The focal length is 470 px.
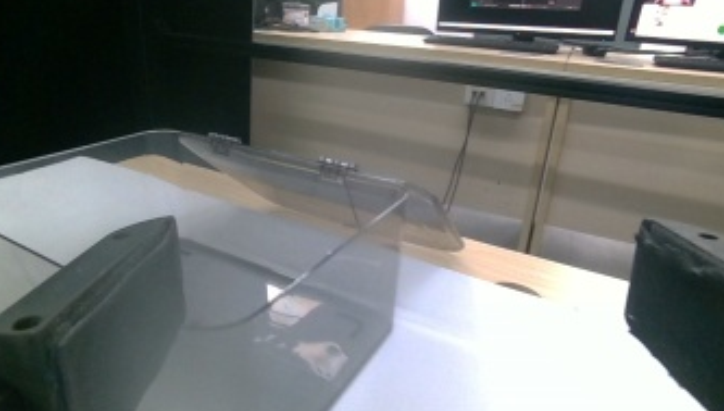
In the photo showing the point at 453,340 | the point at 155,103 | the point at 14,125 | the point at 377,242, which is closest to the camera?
the point at 377,242

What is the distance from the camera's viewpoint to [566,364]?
29.6cm

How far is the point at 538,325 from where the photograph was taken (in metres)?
0.329

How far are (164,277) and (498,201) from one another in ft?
4.904

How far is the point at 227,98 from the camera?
1400mm

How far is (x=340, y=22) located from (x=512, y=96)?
2.880ft

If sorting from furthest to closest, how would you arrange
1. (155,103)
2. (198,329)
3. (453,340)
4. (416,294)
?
(155,103) > (416,294) > (453,340) > (198,329)

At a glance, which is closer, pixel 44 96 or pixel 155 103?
pixel 44 96

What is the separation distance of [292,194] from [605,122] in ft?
3.989

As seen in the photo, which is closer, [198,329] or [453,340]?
[198,329]

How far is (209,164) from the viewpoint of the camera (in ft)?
1.251

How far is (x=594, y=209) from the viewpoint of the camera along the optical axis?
1399 millimetres

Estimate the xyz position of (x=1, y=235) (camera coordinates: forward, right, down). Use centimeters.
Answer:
(21.5, -16.6, 1.4)

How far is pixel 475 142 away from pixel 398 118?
0.261m

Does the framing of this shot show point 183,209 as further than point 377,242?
Yes

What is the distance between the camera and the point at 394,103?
5.027 feet

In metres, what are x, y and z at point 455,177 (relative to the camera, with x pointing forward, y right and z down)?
(1.520, 0.301, -0.092)

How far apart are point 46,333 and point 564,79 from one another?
1.062m

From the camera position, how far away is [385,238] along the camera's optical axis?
26.3 cm

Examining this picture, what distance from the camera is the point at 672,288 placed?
79 mm

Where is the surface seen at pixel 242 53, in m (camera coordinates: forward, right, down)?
(1.289, -0.328, -0.418)

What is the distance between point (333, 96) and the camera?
1628 mm

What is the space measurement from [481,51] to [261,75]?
31.23 inches
